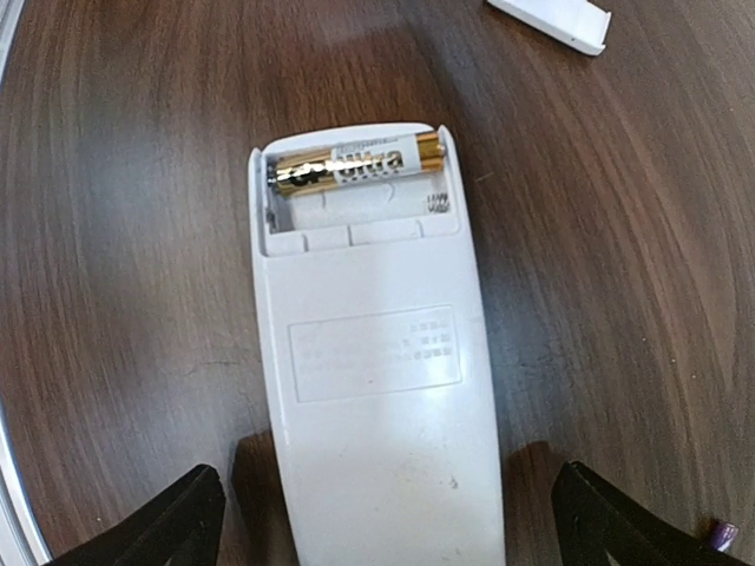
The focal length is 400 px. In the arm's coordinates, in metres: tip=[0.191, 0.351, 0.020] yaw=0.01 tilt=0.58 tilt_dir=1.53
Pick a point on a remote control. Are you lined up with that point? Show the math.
Remote control: pixel (372, 379)
Going straight down, the gripper lands at: (389, 494)
Error right in the image ≈ -0.004 m
Error up in the image ≈ 0.031 m
Image right, in the arm's axes = (cos(yaw), sin(yaw)) = (cos(0.01), sin(0.01)) = (1.000, 0.010)
Image up, in the arm's axes = (-sin(yaw), cos(yaw)) = (-0.010, 1.000)
Move = error right * image right + error up * image up = -0.004 * (1.000, 0.010) + 0.031 * (-0.010, 1.000) = (-0.004, 0.031) m
Goal = tip + move = (0.191, 0.351) + (-0.004, 0.031) = (0.187, 0.382) m
Length of the move = sqrt((-0.004)^2 + 0.031^2) = 0.031 m
Lined up (within 0.02 m)? 0.031 >= 0.02, so no
